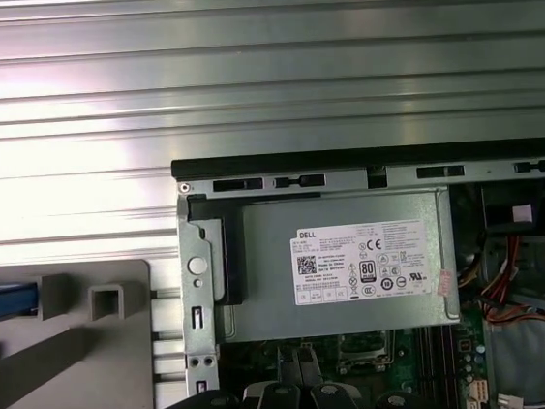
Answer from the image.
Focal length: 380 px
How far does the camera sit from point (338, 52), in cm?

Close to 39.2 cm.

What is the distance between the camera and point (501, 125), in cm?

39.1 cm from the camera.

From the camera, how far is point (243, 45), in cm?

It's about 39.0 cm away.

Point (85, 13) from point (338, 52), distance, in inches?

It comes to 10.2 in.

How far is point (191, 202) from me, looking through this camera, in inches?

Its depth is about 8.1 in.

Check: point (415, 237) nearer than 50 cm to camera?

Yes

